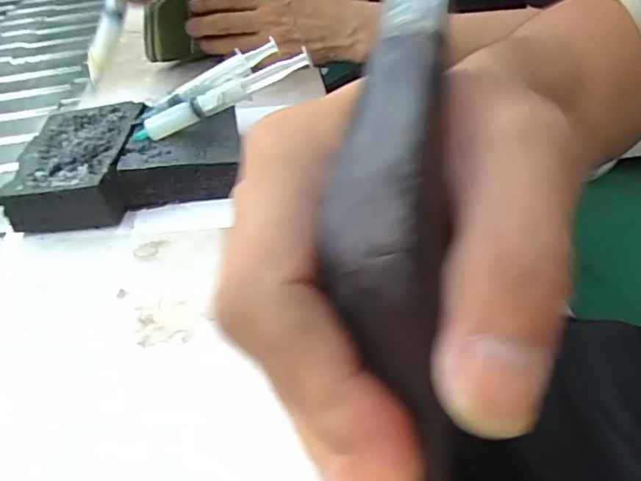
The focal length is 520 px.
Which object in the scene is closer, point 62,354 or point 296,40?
point 62,354

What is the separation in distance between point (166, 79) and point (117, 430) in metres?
0.420

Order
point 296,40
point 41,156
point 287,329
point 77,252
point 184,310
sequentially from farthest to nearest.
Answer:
point 296,40
point 41,156
point 77,252
point 184,310
point 287,329

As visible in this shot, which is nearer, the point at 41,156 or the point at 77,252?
the point at 77,252

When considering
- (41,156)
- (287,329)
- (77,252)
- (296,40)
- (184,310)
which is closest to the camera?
(287,329)

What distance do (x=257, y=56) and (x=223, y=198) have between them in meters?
0.122

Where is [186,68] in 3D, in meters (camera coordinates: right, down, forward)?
(-0.150, -0.192, 0.575)

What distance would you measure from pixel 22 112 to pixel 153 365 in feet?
1.716

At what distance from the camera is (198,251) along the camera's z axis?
0.331 meters

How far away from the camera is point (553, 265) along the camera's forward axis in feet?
0.310

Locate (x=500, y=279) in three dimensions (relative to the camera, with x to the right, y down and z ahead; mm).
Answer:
(33, 7, 95)

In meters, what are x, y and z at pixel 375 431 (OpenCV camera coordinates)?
(0.010, 0.036, 0.098)

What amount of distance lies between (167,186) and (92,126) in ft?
0.351

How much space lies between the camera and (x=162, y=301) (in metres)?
0.305

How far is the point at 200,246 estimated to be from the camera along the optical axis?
33.4 centimetres

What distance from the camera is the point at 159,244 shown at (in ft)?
1.135

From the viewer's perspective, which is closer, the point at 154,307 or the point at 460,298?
the point at 460,298

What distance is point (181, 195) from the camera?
1.225 ft

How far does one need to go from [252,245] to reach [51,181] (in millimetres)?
317

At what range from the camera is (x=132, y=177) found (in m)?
0.363

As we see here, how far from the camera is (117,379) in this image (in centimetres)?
27.7

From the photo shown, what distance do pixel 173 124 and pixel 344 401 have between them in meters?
0.332

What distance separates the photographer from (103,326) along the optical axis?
30.6 centimetres
